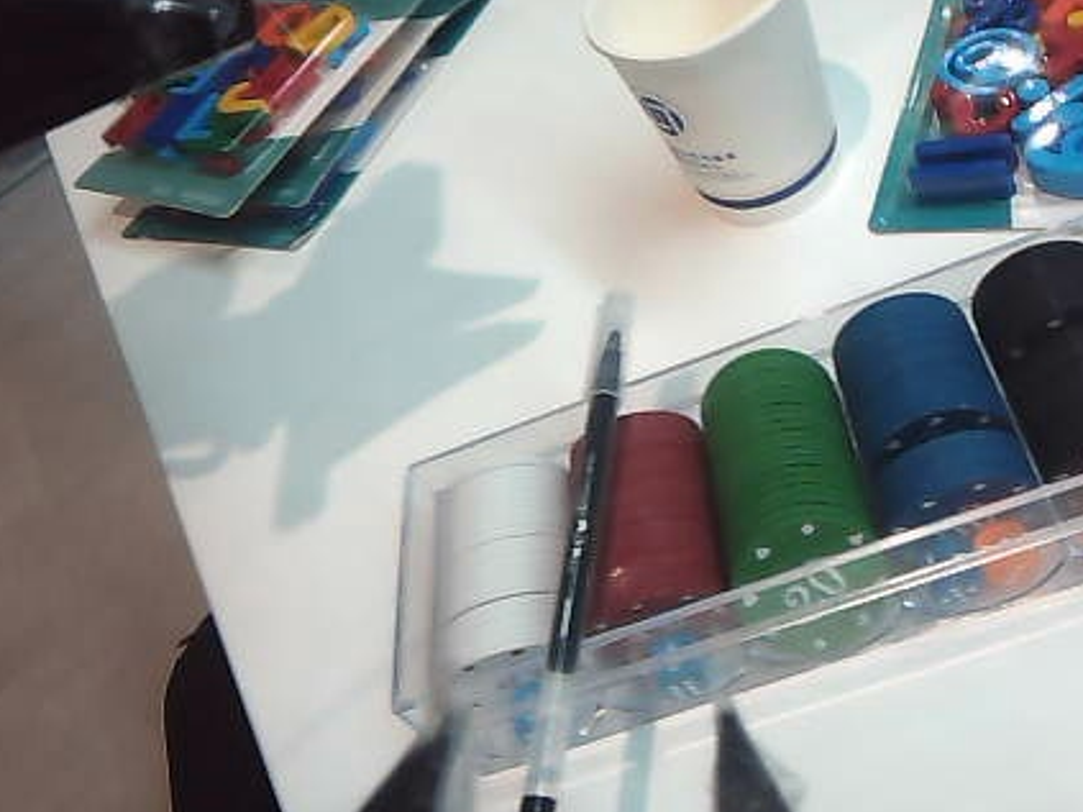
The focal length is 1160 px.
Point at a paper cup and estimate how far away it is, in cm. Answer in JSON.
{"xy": [697, 16], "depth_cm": 40.7}
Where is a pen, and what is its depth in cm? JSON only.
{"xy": [551, 738], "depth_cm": 25.3}
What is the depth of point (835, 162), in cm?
40.9
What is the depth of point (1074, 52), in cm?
39.0
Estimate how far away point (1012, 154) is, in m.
0.372
